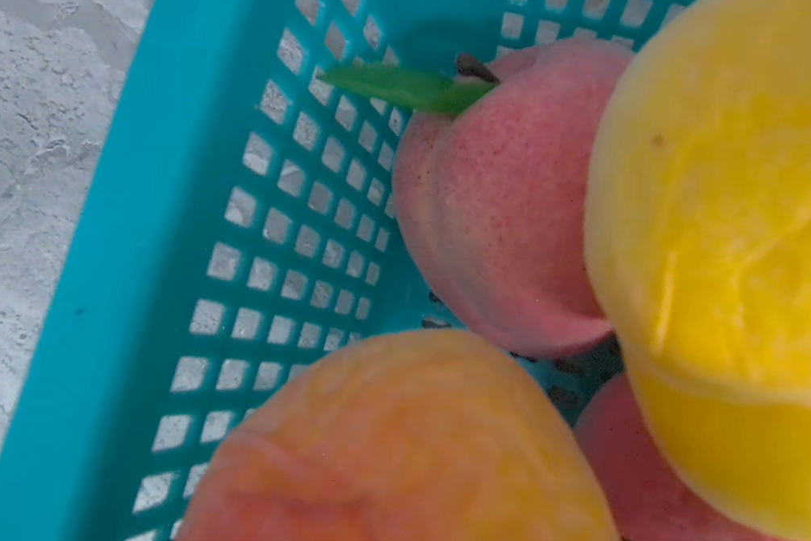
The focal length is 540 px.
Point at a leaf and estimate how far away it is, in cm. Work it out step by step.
Location: (420, 90)
Endpoints: (322, 73), (475, 100)
Size in the image = √((475 - 322)² + (100 - 73)²) = 155 px
Physical size ≈ 3.6 cm
Distance from the camera = focal length · physical size / size in the image = 540 · 3.6 / 155 = 12.5 cm
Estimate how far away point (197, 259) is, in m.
0.098
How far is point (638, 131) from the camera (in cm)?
6.7
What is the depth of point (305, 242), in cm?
13.5
